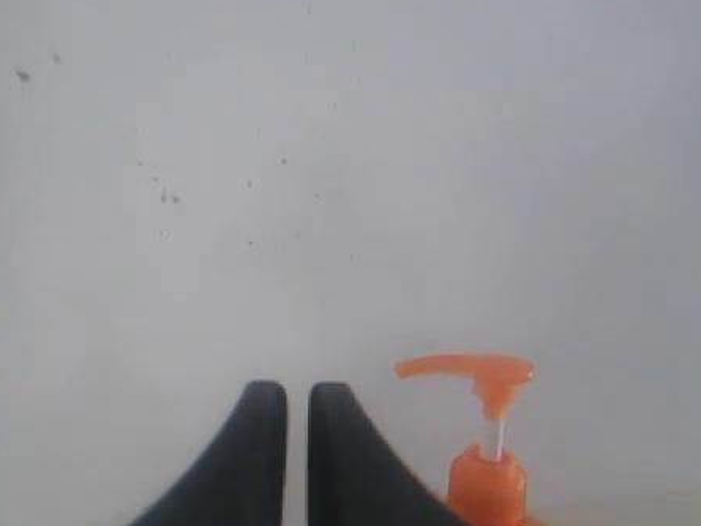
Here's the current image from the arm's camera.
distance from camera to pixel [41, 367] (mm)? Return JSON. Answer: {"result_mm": 628}
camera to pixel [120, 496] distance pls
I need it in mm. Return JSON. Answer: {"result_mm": 676}
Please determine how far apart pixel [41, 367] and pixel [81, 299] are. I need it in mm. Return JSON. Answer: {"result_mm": 66}
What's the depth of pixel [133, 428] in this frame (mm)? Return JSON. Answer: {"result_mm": 664}
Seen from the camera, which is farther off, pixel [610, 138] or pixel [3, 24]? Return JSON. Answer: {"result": "pixel [610, 138]"}
